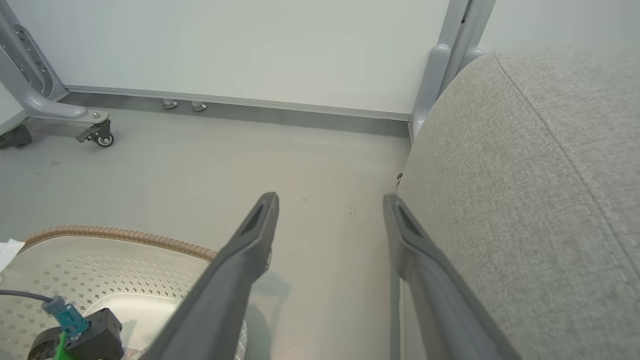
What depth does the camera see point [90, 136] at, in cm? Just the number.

57.7

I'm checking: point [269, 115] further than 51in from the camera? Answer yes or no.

no

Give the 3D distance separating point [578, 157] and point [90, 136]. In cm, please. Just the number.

79.7

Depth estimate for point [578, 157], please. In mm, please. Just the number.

133

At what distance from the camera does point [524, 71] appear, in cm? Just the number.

19.9

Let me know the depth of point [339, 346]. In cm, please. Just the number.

34.4

